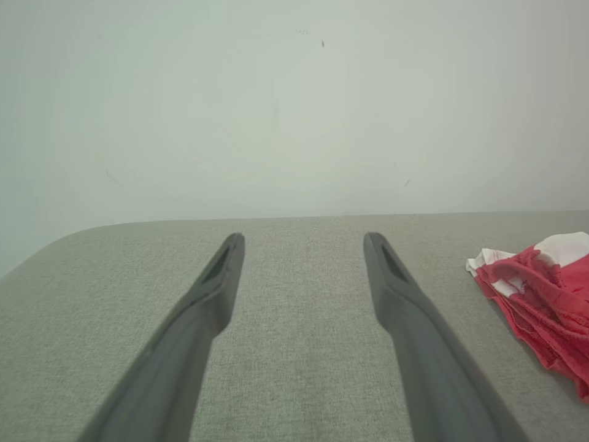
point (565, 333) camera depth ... 0.204 m
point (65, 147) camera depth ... 0.565 m
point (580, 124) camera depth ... 0.589 m
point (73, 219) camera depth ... 0.619 m
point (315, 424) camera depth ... 0.184 m
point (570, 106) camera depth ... 0.574 m
